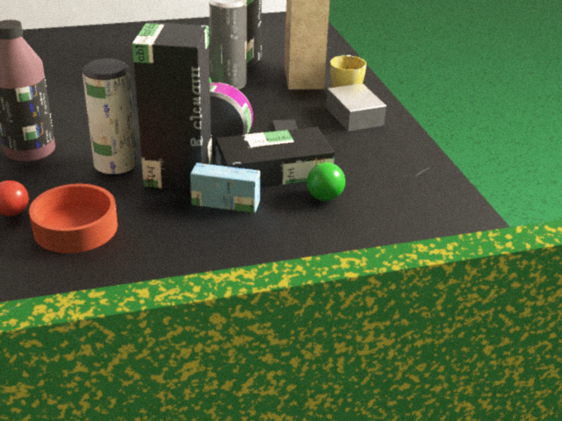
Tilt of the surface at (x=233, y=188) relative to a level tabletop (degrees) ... 90
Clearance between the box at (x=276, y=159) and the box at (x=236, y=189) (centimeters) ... 1.2
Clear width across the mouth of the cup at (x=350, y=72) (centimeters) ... 5.0
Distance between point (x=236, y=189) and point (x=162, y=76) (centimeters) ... 14.8
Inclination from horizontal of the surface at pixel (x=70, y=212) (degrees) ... 0
